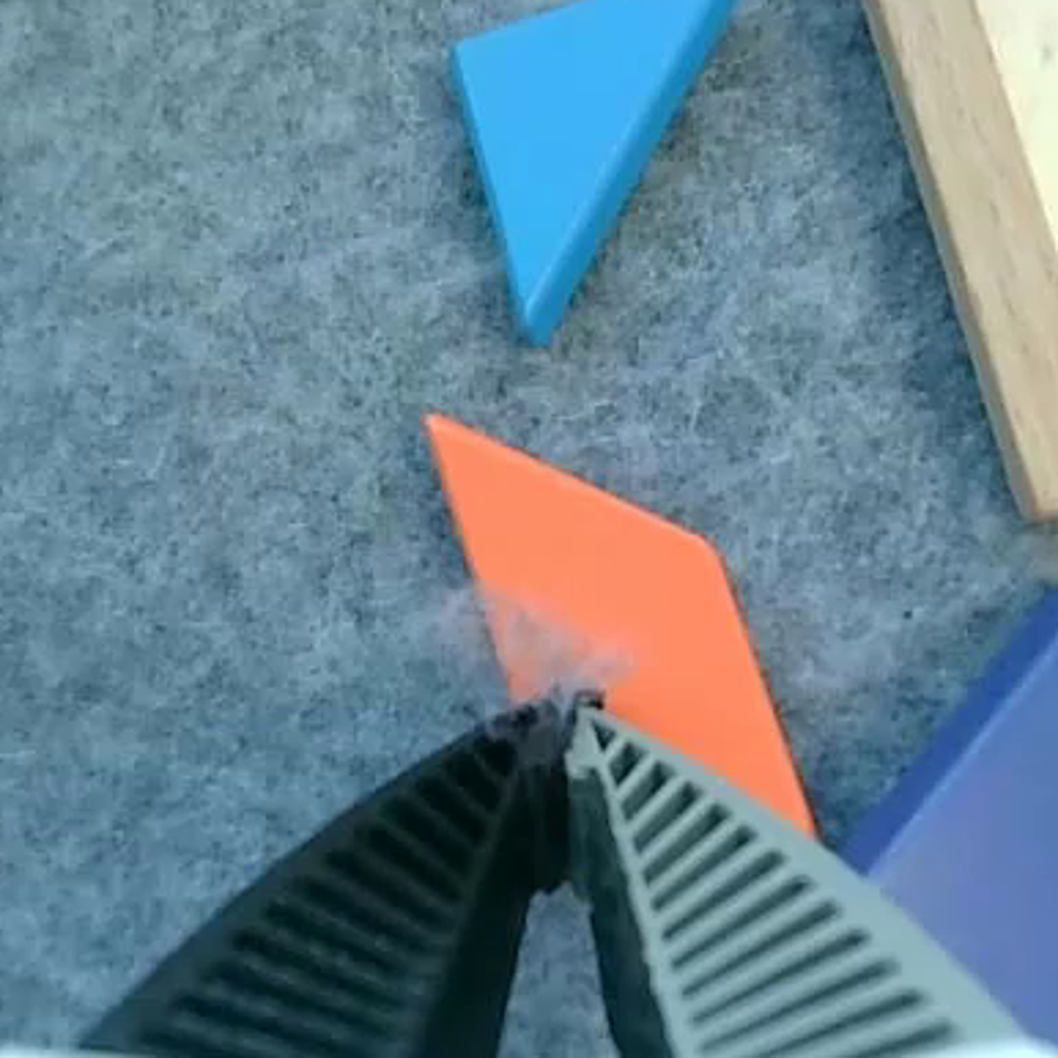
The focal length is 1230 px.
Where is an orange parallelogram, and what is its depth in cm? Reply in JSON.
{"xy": [571, 563], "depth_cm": 12.9}
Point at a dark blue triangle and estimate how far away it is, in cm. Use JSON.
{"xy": [996, 842], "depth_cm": 11.6}
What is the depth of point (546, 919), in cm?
13.6
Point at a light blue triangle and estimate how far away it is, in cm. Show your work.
Position in the image: (571, 94)
Edge pixels: (460, 46), (651, 153)
Span in pixels = √((651 - 460)² + (153 - 46)²) = 219 px
Physical span ≈ 2.4 cm
Depth = focal length × physical span / span in pixels = 1230 × 2.4 / 219 = 13.5 cm
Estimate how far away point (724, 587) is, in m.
0.13
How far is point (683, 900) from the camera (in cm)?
9.3
